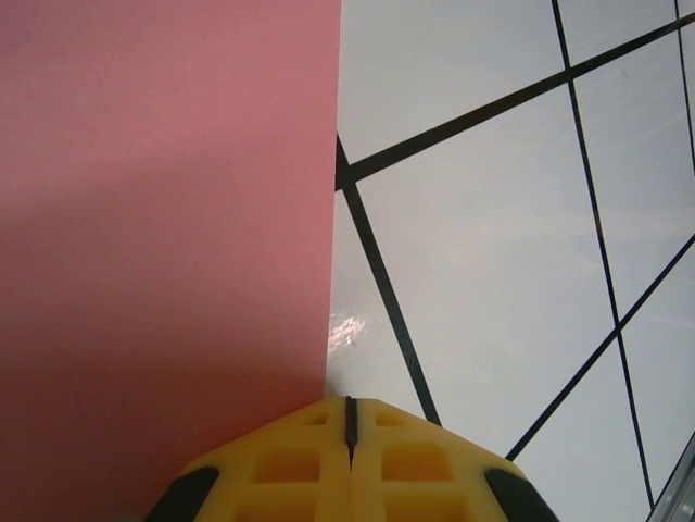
What is the distance between point column 153, row 119 and the paper at column 163, row 218, measured point to point? Roughly is fine.
16 mm
which is deeper point column 139, row 393 or point column 572, row 464
point column 572, row 464
Please tell me whether point column 419, row 169 or the paper at column 163, row 218 is farther from the camera.
point column 419, row 169
How far does the camera sit from point column 270, row 183? Roughly is fine.
81 mm
What is the distance between the camera and point column 153, row 119? Roughly is fine.
69 mm
